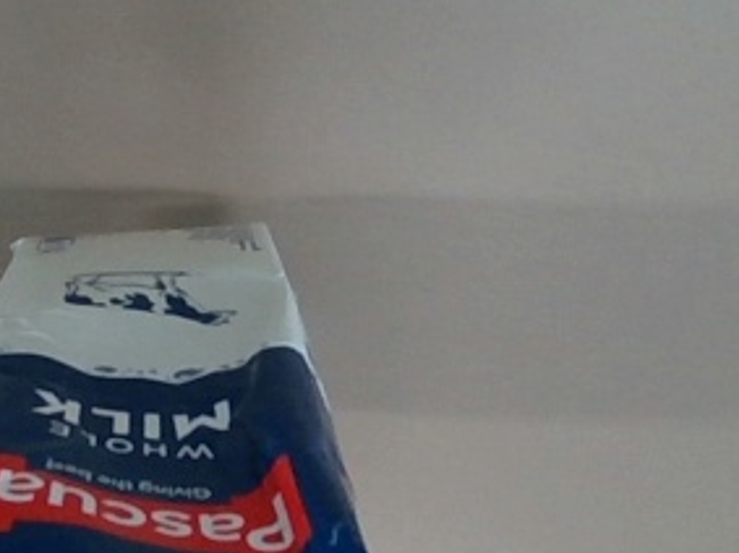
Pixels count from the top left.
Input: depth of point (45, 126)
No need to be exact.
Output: 31 centimeters
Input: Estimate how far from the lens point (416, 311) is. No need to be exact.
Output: 35 centimeters
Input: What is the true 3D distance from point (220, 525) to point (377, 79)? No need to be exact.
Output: 21 centimeters
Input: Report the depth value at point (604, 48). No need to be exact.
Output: 32 centimeters
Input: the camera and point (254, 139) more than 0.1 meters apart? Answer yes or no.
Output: yes
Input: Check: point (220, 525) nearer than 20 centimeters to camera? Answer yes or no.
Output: yes
